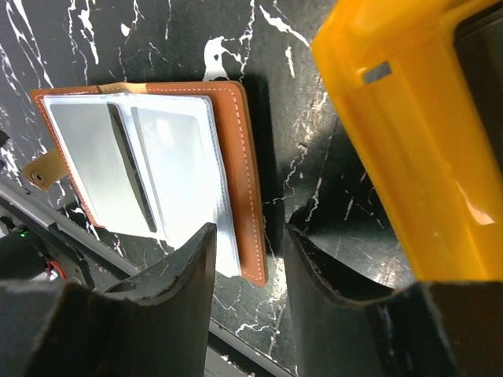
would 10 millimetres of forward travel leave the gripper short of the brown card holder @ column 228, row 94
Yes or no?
Yes.
